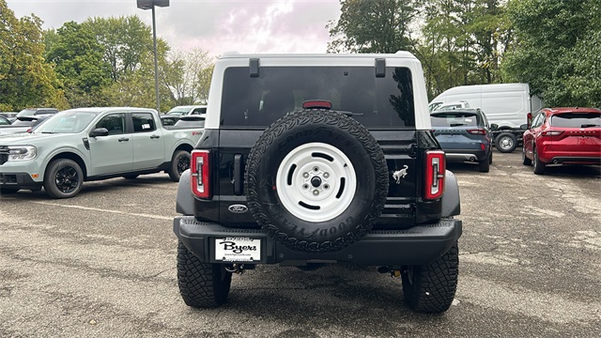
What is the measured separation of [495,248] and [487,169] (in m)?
7.29

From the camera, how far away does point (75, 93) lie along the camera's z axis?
145 feet

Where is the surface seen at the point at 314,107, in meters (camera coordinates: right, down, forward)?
(0.09, -0.41, 3.27)

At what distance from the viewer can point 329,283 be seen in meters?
4.26

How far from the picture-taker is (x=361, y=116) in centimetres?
340

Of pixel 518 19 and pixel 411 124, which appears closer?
pixel 411 124

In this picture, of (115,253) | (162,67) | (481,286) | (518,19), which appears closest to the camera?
(481,286)

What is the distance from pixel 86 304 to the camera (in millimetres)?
3785

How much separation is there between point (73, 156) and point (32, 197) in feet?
3.47

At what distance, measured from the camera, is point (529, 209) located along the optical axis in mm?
7676

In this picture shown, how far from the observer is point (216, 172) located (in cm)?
328

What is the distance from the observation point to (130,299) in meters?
3.88

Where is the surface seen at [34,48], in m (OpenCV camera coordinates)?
(-21.68, -9.83, 39.75)

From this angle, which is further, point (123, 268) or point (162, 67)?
point (162, 67)

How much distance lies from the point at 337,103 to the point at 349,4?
40335mm

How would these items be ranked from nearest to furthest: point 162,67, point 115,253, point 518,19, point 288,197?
point 288,197
point 115,253
point 518,19
point 162,67

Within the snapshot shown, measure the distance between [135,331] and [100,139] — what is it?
6628 millimetres

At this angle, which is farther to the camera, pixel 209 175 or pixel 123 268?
pixel 123 268

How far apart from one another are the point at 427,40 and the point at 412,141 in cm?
4266

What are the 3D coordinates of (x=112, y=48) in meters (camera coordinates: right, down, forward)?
(-24.01, -15.39, 62.25)

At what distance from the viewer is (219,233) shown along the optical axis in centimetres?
317

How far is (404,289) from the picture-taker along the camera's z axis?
382 cm

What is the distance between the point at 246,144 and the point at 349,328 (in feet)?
4.74
